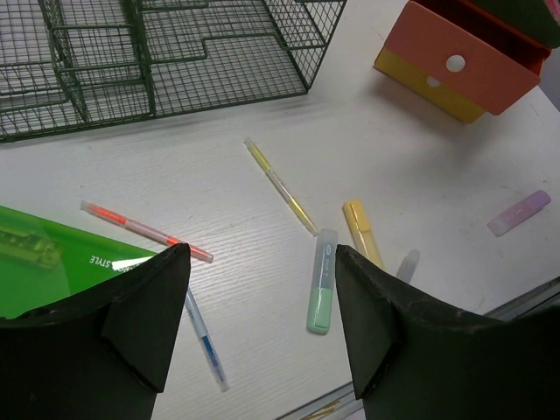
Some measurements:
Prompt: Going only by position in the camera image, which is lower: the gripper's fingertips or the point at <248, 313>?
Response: the point at <248, 313>

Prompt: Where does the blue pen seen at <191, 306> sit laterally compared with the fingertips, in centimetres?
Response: left by 7.9

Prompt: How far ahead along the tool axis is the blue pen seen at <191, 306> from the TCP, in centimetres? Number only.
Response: 6.6

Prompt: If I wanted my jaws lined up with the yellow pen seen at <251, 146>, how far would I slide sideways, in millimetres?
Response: left by 25

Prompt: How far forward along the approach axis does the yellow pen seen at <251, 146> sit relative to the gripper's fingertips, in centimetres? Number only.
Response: 26.6

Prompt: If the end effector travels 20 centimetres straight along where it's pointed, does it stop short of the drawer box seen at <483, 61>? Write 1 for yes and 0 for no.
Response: 1

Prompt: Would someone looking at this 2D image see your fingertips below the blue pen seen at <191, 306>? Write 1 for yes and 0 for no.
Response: 0

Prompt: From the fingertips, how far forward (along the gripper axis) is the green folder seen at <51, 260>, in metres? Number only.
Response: 0.092

